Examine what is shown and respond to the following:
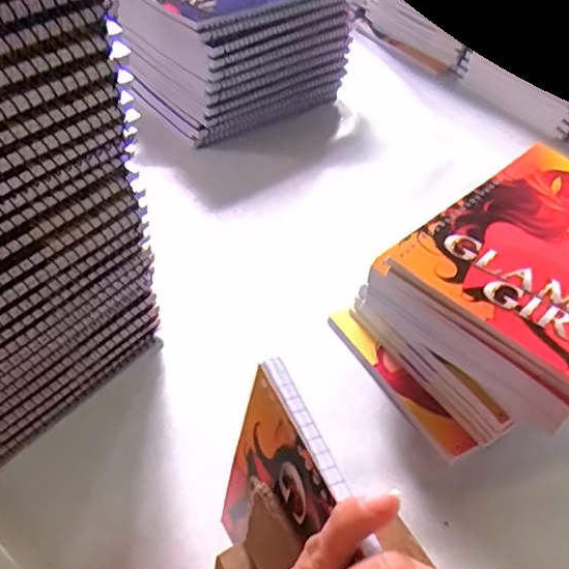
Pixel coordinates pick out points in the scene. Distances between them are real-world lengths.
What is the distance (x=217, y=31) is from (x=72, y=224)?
0.302 metres

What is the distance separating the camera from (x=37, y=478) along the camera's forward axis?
0.365m

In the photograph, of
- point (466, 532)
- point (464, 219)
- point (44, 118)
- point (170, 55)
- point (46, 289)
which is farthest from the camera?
point (170, 55)

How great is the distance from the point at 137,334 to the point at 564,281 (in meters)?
0.282

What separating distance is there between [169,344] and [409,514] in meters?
0.206

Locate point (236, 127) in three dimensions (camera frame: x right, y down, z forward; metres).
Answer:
(-0.048, -0.157, 0.621)

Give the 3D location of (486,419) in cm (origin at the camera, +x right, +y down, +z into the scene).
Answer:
(13.6, 9.1, 39.4)

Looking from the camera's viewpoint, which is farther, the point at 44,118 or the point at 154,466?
the point at 154,466

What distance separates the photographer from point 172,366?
1.398 ft

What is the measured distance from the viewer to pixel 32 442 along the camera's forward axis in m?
0.378

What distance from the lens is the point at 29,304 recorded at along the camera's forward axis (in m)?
0.315

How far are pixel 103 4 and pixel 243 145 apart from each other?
0.362 meters

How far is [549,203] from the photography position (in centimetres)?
42.2

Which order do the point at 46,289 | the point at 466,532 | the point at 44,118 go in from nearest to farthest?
the point at 44,118, the point at 46,289, the point at 466,532

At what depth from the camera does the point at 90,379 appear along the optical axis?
40.0 centimetres

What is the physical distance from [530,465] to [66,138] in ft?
1.149

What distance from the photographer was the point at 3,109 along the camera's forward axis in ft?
0.822

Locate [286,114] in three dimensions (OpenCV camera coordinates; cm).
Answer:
(0.3, -18.1, 66.0)

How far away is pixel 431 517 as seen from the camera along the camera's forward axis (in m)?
0.362

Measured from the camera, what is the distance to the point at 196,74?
676mm

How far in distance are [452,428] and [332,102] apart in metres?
0.414

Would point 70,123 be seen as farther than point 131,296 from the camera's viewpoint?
No
